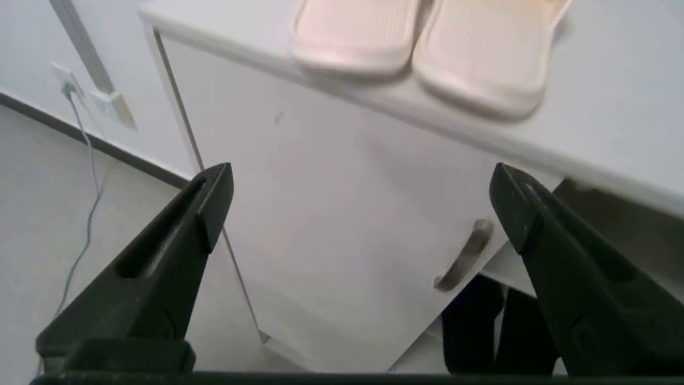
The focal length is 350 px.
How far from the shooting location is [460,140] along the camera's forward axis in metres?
0.223

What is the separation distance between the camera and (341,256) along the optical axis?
0.382 m

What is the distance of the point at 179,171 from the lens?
104.6 centimetres

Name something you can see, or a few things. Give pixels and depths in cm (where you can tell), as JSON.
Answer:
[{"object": "door handle", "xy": [465, 257], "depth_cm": 28.4}, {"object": "cream slippers", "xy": [428, 32]}]

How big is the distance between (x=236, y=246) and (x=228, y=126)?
0.233 m

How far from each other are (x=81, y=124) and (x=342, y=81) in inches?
47.51

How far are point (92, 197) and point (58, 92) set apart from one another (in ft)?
1.059

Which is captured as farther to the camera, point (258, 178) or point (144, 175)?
point (144, 175)

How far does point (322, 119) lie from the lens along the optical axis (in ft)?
0.832

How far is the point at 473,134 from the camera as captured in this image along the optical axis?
0.217m

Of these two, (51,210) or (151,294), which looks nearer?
(151,294)

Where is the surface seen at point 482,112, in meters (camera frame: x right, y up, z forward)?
(0.087, 0.049, 0.216)

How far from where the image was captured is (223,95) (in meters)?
0.276

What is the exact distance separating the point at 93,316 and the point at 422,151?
0.207m

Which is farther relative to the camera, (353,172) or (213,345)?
(213,345)

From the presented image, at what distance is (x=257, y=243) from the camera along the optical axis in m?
0.449

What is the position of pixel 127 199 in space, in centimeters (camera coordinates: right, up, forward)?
(-66.7, -2.4, 108.4)

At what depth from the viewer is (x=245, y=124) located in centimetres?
29.0
